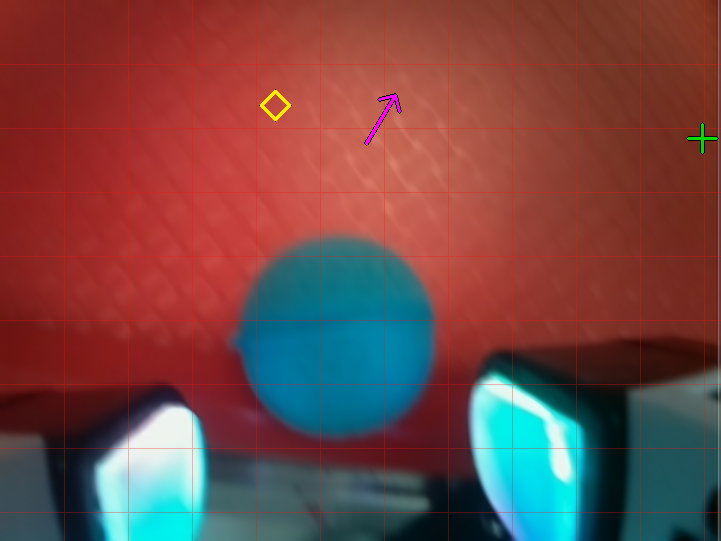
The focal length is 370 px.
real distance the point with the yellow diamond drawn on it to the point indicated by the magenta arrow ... 3.5 cm
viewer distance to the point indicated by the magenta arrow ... 10.7 cm
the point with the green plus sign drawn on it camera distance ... 11.1 cm
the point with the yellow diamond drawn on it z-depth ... 10.6 cm
